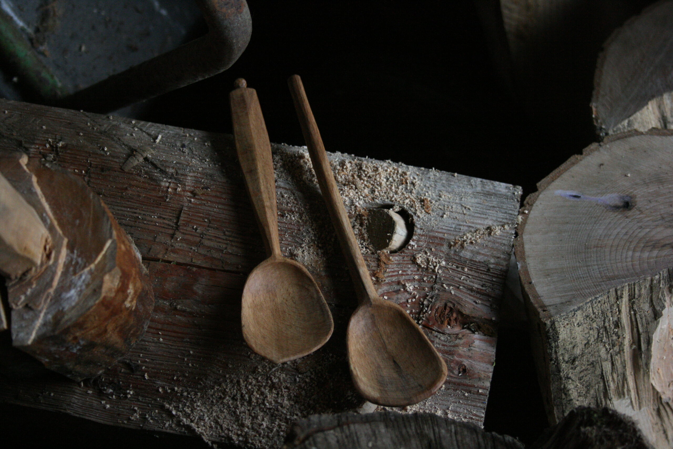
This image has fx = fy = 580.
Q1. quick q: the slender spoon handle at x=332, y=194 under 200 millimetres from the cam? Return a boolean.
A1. false

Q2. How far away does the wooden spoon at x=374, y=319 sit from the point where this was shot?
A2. 378 millimetres

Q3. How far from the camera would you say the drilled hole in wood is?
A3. 411 millimetres

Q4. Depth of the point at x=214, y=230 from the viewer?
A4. 411 millimetres

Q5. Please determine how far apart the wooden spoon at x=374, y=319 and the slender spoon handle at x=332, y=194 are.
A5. 92 millimetres

